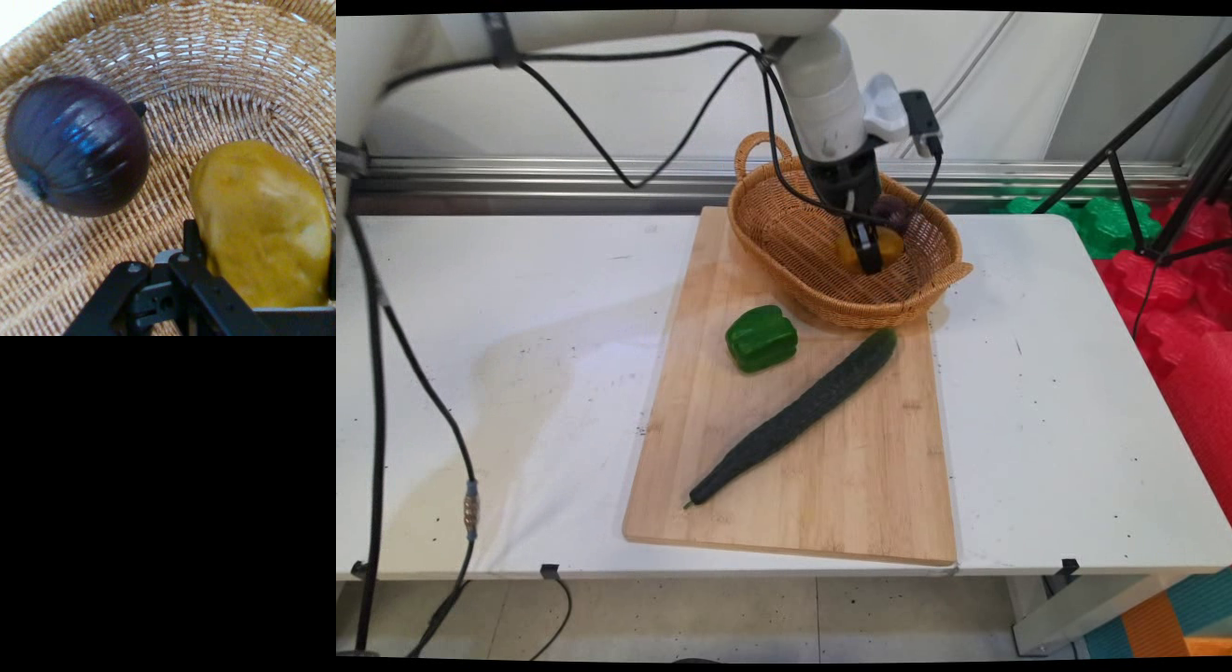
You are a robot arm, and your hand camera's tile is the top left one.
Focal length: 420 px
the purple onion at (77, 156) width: 7.4 centimeters
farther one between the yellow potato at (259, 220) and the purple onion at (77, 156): the purple onion
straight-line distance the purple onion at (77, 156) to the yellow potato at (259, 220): 8.9 centimeters
